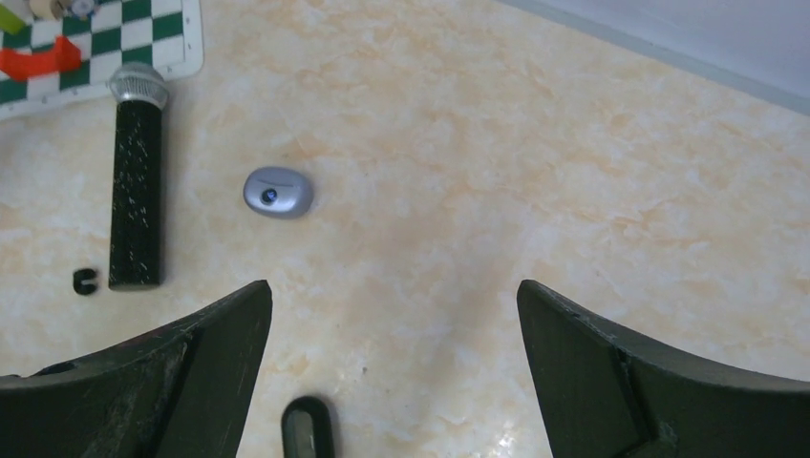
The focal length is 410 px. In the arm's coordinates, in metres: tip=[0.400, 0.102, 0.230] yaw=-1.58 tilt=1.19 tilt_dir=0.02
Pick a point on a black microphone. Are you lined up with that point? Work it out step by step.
Black microphone: pixel (138, 88)
Going straight down, the gripper lands at: (414, 336)
Offset right in the image: about -0.269 m
Offset up in the image: about 0.234 m
Image right, in the arm's axes = (cos(yaw), sin(yaw)) = (cos(-1.58), sin(-1.58)) = (-0.009, -1.000)
Image up, in the arm's axes = (-sin(yaw), cos(yaw)) = (1.000, -0.009)
Move = offset right * image right + offset up * image up = -0.269 * (-0.009, -1.000) + 0.234 * (1.000, -0.009) = (0.236, 0.267) m
New position = tip + move = (0.400, 0.102) + (0.236, 0.267) = (0.636, 0.369) m
Length of the move = sqrt(0.236^2 + 0.267^2) = 0.356 m
Lined up (within 0.02 m)? 0.356 >= 0.02, so no
